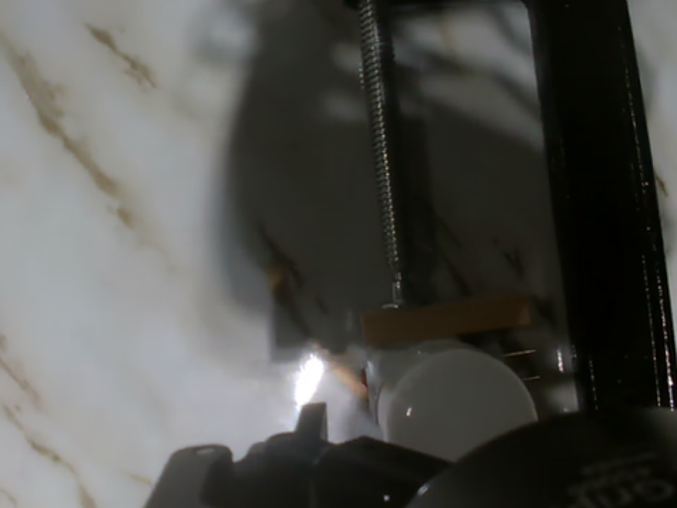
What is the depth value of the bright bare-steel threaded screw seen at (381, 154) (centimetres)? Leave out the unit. 29.7
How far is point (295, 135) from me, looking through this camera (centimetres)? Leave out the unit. 31.5
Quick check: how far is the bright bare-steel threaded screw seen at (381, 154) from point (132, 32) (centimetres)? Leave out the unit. 13.7
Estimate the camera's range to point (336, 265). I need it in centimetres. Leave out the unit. 31.2
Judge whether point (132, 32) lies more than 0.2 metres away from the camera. Yes.
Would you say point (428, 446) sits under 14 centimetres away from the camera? No.
